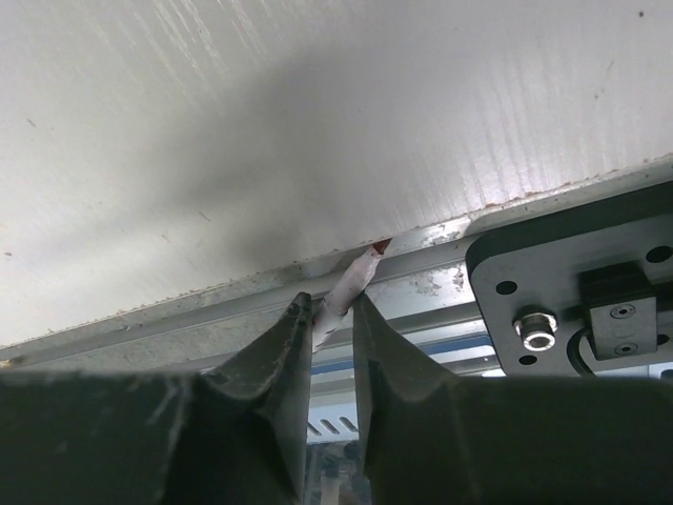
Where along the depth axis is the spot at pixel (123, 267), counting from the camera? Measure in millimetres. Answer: The depth is 146 millimetres.
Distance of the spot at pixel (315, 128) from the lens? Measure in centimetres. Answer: Close to 10.2 centimetres.
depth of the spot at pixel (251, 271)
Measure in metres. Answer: Roughly 0.139 metres.
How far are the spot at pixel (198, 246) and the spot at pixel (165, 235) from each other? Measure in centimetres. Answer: The distance is about 1.1 centimetres.
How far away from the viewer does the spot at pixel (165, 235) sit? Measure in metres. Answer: 0.132 metres or so.
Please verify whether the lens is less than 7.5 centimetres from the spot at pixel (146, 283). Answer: no
